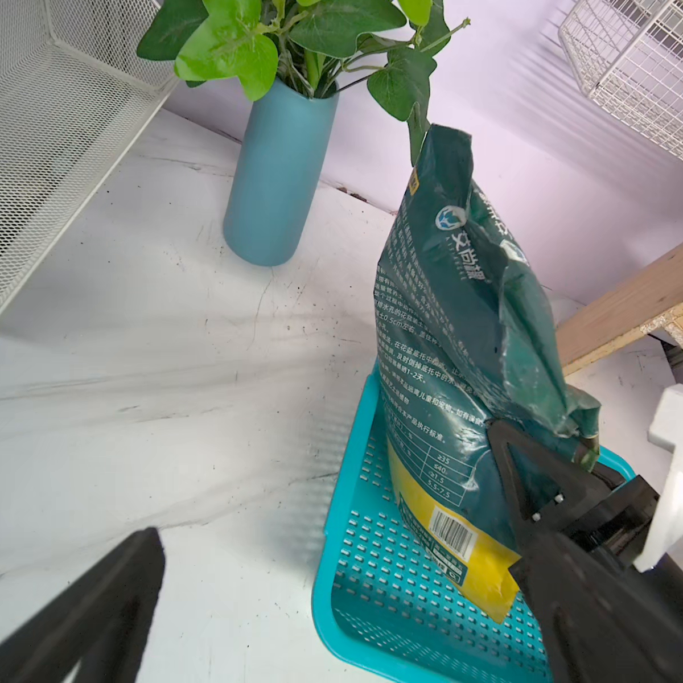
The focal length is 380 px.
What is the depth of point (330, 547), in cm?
28.1
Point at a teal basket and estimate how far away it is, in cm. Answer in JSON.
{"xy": [396, 622], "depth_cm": 35.3}
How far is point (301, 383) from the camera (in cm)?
45.0
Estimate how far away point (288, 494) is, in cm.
38.5
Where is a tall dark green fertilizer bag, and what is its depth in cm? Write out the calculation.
Location: (465, 323)
Edge pixels: (461, 131), (512, 603)
Apparent span = √((512 − 461)² + (603 − 131)²) = 475 px
Real span ≈ 31.0 cm
Depth = focal length × real span / apparent span = 380 × 31.0 / 475 = 24.8 cm
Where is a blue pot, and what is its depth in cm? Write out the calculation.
Location: (287, 136)
Edge pixels: (237, 165), (317, 184)
Apparent span = √((317 − 237)² + (184 − 165)²) = 82 px
Real span ≈ 8.4 cm
Depth = focal length × real span / apparent span = 380 × 8.4 / 82 = 38.9 cm
